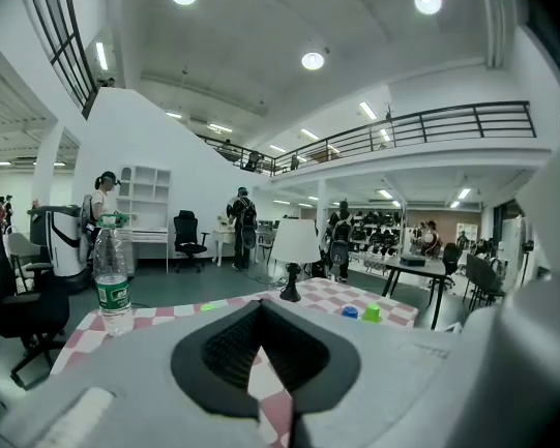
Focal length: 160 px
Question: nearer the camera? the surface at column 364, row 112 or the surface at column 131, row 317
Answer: The surface at column 131, row 317.

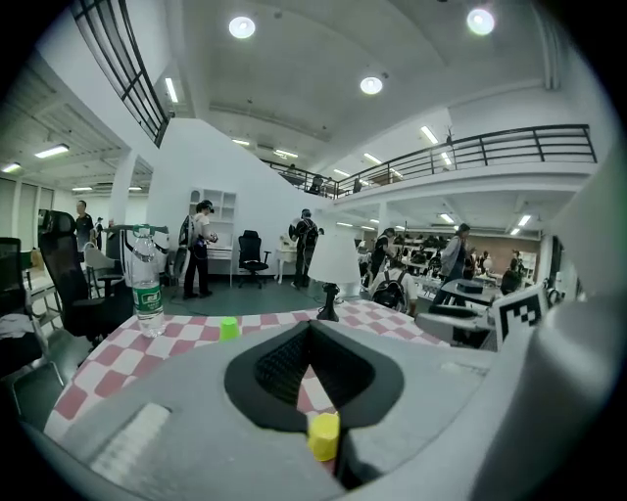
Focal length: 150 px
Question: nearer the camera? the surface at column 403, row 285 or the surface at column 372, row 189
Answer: The surface at column 403, row 285.

